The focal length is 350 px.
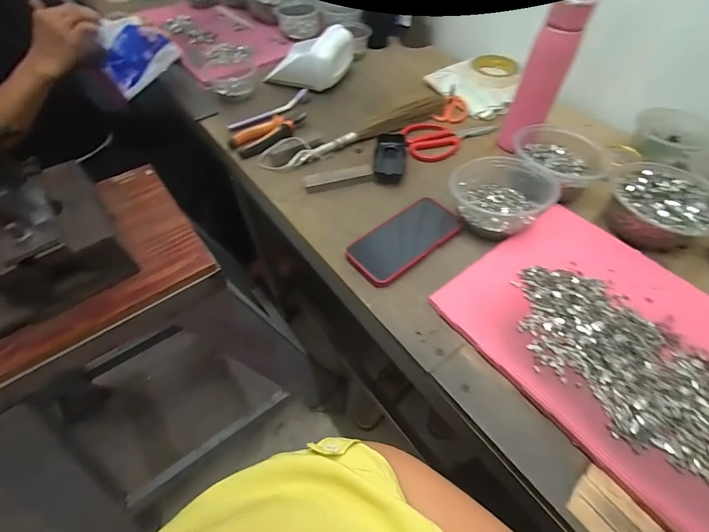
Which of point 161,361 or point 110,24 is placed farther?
point 161,361

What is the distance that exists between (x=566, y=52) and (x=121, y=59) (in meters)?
0.78

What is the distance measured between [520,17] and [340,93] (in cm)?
48.4

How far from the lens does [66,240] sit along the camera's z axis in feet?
1.38

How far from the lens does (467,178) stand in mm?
542

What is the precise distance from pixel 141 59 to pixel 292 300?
2.229 ft

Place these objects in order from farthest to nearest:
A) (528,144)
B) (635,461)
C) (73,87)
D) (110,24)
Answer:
1. (73,87)
2. (110,24)
3. (528,144)
4. (635,461)

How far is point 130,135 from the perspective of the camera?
973 mm

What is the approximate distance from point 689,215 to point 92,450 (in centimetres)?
141.6

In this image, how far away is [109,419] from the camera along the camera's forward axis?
1.02 m

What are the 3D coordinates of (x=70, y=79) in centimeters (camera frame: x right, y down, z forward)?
(-64.7, -42.4, 78.7)

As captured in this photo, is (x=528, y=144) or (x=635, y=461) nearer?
(x=635, y=461)

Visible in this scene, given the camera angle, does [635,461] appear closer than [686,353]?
Yes

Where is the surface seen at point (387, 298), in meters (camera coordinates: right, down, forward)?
(0.043, 0.042, 0.440)

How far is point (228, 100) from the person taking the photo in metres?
0.72

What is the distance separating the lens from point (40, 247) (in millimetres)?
402

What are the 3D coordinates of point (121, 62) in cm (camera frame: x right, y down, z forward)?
(-45.2, -39.5, 67.1)

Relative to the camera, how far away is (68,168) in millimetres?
498

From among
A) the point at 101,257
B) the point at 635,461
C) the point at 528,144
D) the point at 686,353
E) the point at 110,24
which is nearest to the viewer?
the point at 635,461

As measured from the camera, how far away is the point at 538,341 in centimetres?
38.2

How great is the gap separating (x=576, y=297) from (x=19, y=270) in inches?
25.54

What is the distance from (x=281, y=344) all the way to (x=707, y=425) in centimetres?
71.9

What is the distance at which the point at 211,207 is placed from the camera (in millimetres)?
937
